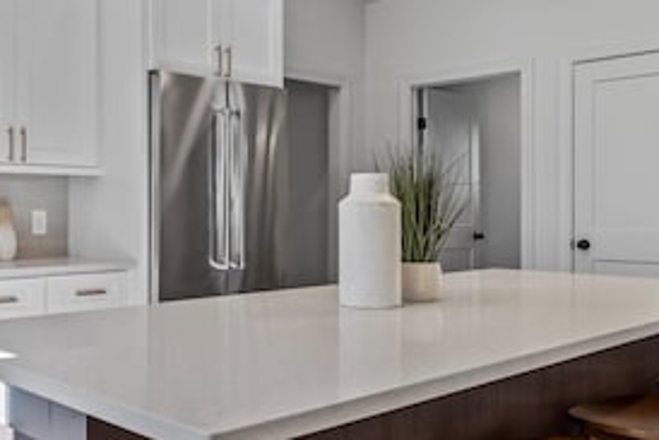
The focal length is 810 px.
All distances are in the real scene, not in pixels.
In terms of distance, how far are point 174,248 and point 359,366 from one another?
8.68ft

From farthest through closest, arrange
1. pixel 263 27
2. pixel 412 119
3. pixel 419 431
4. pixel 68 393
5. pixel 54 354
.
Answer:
pixel 412 119 > pixel 263 27 > pixel 419 431 > pixel 54 354 > pixel 68 393

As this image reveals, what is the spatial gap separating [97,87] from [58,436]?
3.04 m

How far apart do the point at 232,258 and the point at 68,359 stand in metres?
2.81

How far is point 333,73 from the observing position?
5827mm

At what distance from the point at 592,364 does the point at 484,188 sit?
4.59 metres

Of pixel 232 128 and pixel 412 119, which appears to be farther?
pixel 412 119

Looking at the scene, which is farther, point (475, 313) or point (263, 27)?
point (263, 27)

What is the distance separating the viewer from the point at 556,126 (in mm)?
5318

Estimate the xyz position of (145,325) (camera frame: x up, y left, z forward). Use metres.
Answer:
(-0.22, 0.39, 1.65)

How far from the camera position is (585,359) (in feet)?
7.96

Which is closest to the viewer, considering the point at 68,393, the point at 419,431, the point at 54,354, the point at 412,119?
the point at 68,393

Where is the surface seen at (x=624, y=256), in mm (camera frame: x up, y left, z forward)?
(-212, -1666, 5084)

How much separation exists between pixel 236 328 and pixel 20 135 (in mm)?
2335

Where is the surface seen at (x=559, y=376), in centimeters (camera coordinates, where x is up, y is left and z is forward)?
(-42, -60, 230)

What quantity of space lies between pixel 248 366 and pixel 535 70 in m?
4.51

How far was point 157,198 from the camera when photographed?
3.72m

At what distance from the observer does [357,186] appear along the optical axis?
1956 millimetres

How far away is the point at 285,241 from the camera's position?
4343 millimetres

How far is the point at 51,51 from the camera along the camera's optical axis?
12.1ft

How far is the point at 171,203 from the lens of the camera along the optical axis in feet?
12.4

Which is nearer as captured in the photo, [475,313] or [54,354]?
[54,354]

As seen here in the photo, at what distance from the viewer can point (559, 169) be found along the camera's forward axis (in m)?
5.33
